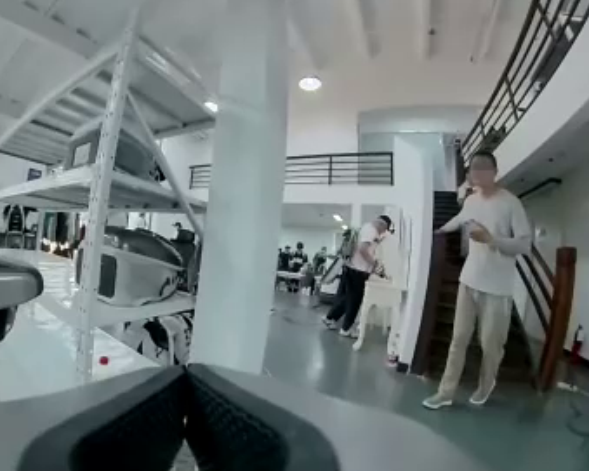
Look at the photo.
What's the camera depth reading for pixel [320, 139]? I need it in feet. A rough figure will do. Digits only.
23
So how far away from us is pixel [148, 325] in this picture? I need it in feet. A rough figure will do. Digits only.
5
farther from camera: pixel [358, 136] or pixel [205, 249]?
pixel [358, 136]
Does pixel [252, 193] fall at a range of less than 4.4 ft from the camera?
Yes
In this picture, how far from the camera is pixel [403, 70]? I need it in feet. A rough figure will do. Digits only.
21
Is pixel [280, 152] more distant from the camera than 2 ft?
Yes
